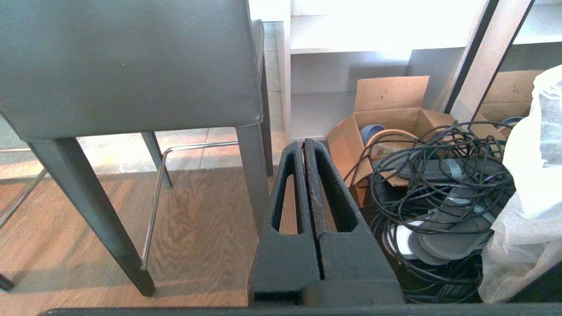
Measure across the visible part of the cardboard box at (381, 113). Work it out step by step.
Physical span ≈ 35.5 cm
Edge pixels: (327, 139), (424, 93)
Span in the image = √((424 − 327)² + (139 − 93)²) = 107 px
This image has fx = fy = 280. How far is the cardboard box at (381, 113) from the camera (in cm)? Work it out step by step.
Distance from the camera = focal length × physical span ÷ span in the image = 280 × 35.5 ÷ 107 = 92.9 cm
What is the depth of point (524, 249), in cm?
46.7
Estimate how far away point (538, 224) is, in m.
0.44
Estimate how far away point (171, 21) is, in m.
0.34
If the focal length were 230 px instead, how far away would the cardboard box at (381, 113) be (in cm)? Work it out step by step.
Distance from the camera = focal length × physical span ÷ span in the image = 230 × 35.5 ÷ 107 = 76.3 cm
